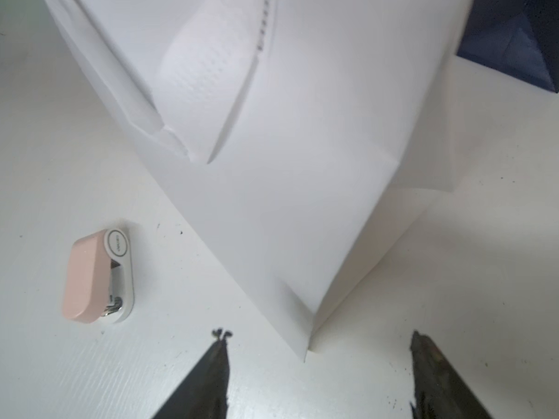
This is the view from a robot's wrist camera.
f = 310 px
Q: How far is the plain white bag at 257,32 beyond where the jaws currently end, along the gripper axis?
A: 1.8 cm
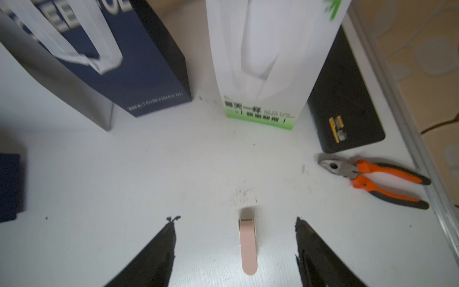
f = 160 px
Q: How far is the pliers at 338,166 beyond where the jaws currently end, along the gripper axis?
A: 15.1 cm
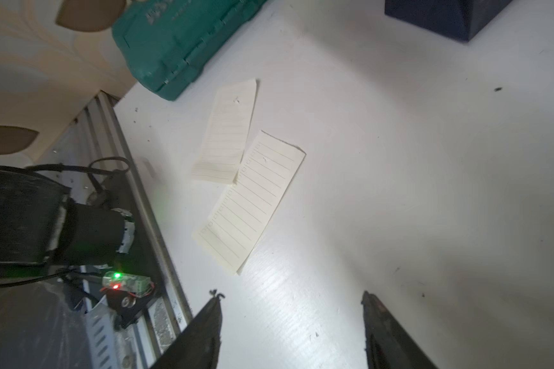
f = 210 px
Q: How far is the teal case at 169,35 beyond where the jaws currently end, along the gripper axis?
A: 29.9 cm
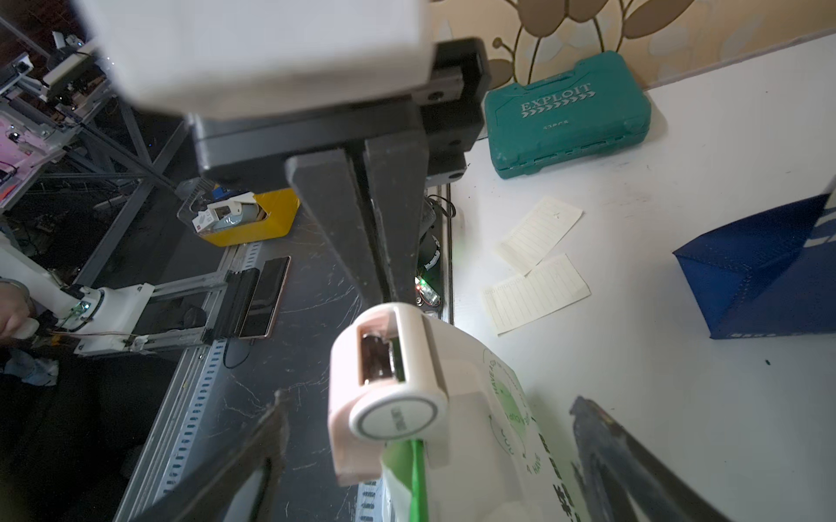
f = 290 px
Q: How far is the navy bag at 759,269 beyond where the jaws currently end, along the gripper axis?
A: 17.5 cm
